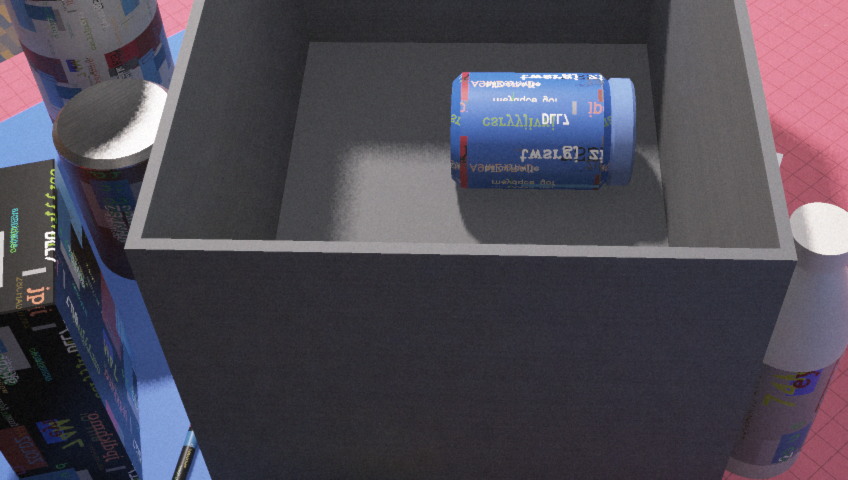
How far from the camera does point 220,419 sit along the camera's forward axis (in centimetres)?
54.9

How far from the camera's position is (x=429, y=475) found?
1.908 ft

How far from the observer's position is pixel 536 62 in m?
0.83

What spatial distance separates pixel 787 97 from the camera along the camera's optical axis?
2.640 ft

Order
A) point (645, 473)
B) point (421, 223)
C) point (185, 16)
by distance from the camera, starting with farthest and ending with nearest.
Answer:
1. point (185, 16)
2. point (421, 223)
3. point (645, 473)

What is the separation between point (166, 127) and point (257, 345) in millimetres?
102

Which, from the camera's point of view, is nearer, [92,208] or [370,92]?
[92,208]

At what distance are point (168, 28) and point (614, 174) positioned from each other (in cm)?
37.5

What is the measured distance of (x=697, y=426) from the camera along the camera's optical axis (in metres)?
0.53

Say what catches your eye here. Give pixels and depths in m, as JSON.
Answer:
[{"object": "jar", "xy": [542, 131], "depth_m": 0.697}]

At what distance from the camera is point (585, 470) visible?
22.41 inches

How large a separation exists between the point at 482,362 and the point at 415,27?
15.73 inches

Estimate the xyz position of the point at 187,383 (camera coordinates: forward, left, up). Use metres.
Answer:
(0.525, 0.108, -0.066)

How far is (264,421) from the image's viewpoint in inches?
21.58

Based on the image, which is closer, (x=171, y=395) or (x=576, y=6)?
(x=171, y=395)

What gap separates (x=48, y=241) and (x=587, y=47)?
455mm

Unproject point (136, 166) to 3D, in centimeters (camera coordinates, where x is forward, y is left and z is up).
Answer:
(63.9, 16.0, 4.1)

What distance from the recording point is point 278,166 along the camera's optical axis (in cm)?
73.9
